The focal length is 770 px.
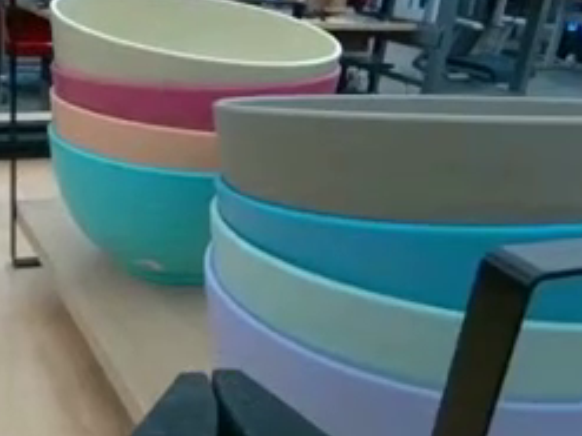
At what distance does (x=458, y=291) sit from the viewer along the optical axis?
0.628ft

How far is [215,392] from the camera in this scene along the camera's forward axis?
3.76 inches

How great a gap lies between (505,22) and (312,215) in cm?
487.7

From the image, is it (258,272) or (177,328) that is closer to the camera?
(258,272)

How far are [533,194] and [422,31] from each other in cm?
362.6

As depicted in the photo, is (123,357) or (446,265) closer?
(446,265)

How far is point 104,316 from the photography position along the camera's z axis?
0.368 m

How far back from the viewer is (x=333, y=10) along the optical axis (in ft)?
11.911

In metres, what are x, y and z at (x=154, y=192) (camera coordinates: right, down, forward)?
(-0.064, -0.012, 0.350)

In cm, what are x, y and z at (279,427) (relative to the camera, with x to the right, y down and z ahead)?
(-0.1, 2.3, 8.4)

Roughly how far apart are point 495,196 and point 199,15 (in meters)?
0.311

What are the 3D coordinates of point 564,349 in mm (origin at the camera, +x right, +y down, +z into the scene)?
(64, 32, 198)

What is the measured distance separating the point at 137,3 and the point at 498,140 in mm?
313

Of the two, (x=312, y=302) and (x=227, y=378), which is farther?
(x=312, y=302)

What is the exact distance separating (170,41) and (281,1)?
3.194 m

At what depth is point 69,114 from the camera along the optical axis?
35.9 cm

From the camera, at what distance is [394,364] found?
0.671ft

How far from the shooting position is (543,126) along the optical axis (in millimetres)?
179

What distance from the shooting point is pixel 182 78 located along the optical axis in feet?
1.087

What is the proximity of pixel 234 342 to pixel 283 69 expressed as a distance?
160 mm

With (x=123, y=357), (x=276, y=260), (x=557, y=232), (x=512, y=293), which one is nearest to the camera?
(x=512, y=293)

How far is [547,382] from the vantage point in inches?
7.94

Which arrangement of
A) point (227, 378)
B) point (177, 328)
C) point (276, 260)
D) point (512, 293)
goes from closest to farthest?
1. point (227, 378)
2. point (512, 293)
3. point (276, 260)
4. point (177, 328)
